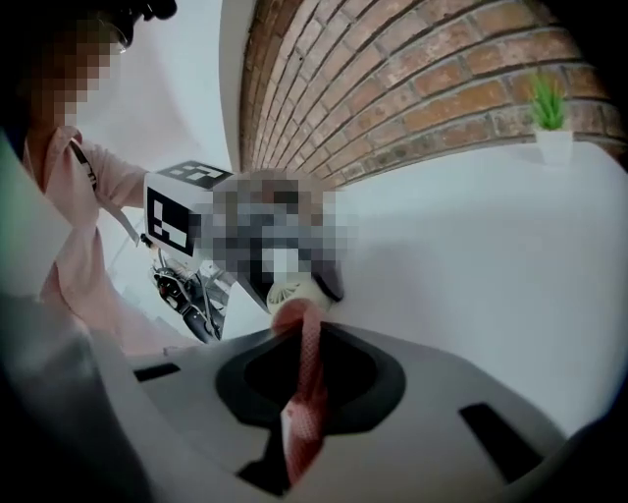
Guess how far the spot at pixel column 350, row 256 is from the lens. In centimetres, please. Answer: 20.4 cm
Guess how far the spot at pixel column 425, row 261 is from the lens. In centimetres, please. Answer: 12.0 cm
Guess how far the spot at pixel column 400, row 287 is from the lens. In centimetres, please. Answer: 12.0 cm
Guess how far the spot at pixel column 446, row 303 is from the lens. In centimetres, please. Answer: 8.2 cm
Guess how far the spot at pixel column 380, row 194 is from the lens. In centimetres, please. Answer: 30.5 cm
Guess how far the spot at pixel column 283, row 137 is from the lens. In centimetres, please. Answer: 61.3 cm
